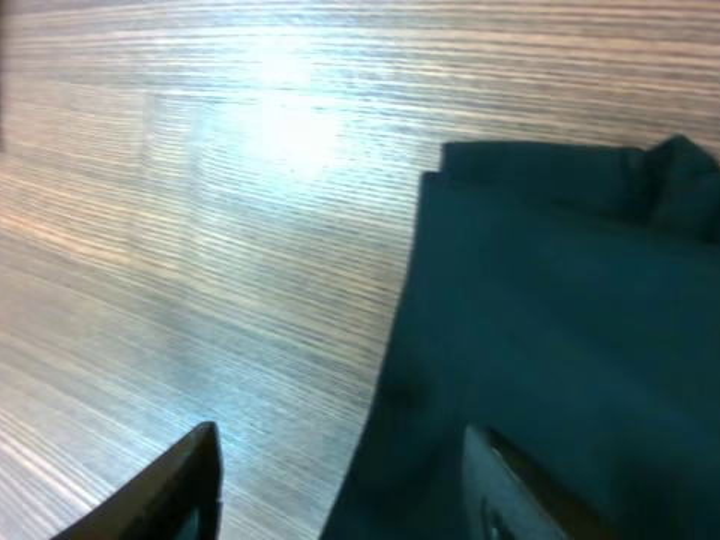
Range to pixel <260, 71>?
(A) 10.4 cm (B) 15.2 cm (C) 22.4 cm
(C) 22.4 cm
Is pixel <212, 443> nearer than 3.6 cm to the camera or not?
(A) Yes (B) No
(B) No
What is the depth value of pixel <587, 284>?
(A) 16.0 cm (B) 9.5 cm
(A) 16.0 cm
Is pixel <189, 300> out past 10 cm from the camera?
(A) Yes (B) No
(A) Yes
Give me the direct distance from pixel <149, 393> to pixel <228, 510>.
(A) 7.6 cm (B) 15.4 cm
(A) 7.6 cm
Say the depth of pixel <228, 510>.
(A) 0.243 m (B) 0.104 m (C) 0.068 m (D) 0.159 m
(A) 0.243 m
